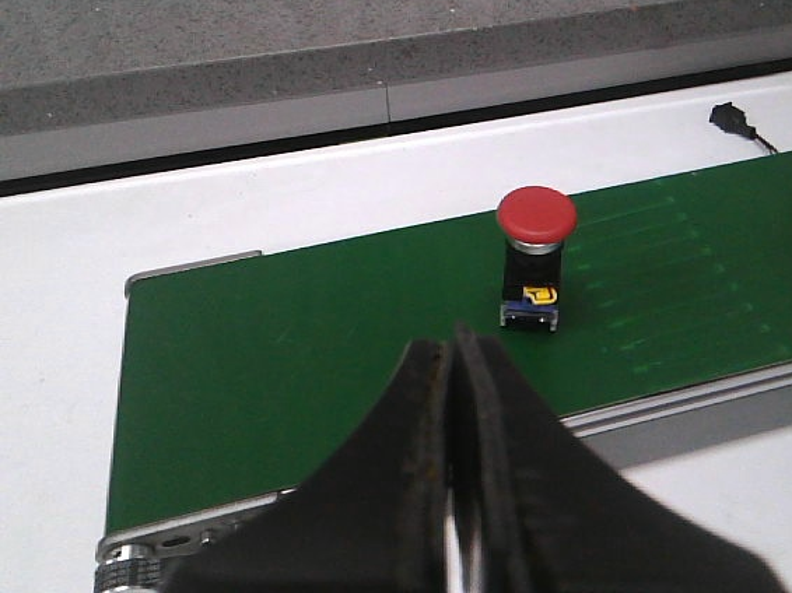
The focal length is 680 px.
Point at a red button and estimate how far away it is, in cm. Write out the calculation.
Pixel: (536, 214)
Edge pixels: (497, 215), (575, 215)
Apparent size = 575 - 497 = 78 px
Actual size ≈ 3.7 cm
Distance from the camera = focal length * actual size / apparent size = 680 * 3.7 / 78 = 32.3 cm
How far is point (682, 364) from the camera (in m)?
0.349
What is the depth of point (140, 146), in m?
0.563
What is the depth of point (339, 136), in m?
0.599
